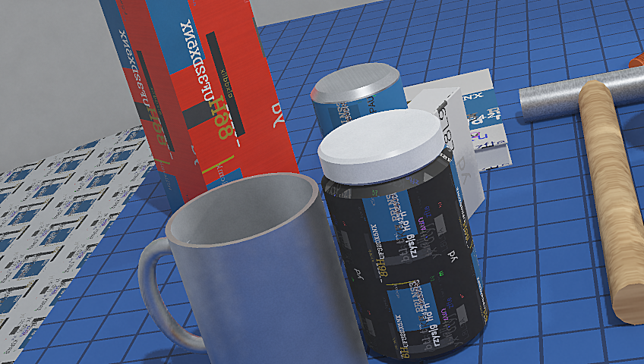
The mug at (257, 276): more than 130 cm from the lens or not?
no
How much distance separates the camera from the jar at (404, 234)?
56 cm
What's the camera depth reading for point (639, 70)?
83 cm
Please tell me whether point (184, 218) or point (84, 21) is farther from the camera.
point (84, 21)
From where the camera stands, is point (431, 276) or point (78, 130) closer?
point (431, 276)
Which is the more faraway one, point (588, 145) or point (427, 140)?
point (588, 145)
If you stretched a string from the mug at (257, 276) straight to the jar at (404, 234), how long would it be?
8 cm
